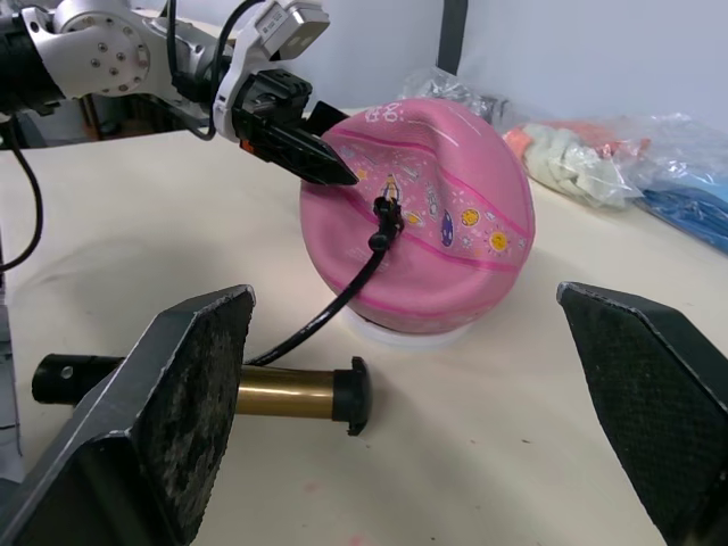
What is the distance between the camera and the spot at (446, 518)? 23.7 cm
Looking at this photo, is the spot at (187, 112) or the spot at (302, 487) farther from where the picture was taken? the spot at (187, 112)
How far does the spot at (435, 435) lie from the point of view of this shot? 28.0 cm
depth from camera for the spot at (411, 506) 24.2 cm
